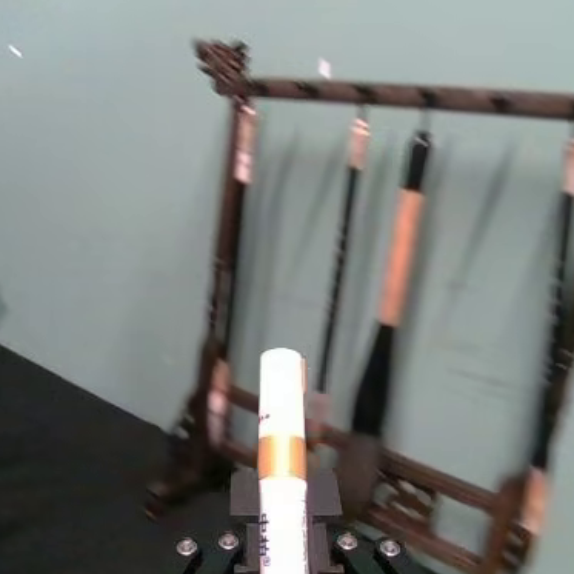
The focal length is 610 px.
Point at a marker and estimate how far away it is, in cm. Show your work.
Position in the image: (283, 565)
Edges: (259, 480), (305, 479)
Apparent span = sqrt((305 - 259)**2 + (480 - 479)**2) = 46 px
True span ~ 1.2 cm
Depth = focal length * true span / apparent span = 610 * 1.2 / 46 = 15.9 cm
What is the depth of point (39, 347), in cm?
74.3
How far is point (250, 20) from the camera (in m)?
0.495
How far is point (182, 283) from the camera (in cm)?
58.0
